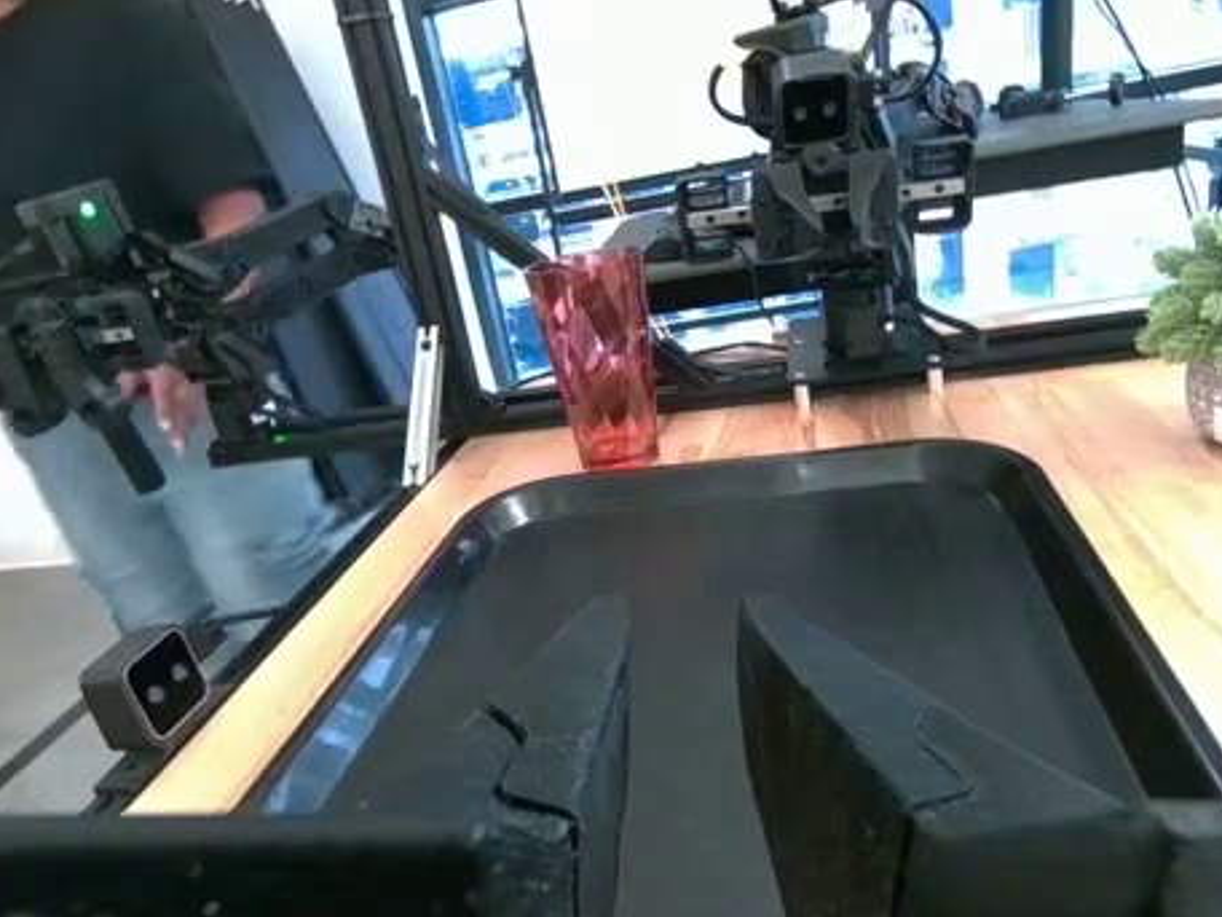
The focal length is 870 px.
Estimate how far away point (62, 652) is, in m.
2.388
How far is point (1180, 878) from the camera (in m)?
0.036
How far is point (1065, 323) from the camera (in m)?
0.736
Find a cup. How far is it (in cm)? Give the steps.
Position in the image: (588, 288)
Edge pixels: (554, 368), (649, 354)
Size in the image = √((649 − 554)² + (368 − 354)²) = 96 px
True size ≈ 7.2 cm
Depth = focal length × true size / size in the image = 870 × 7.2 / 96 = 65.2 cm
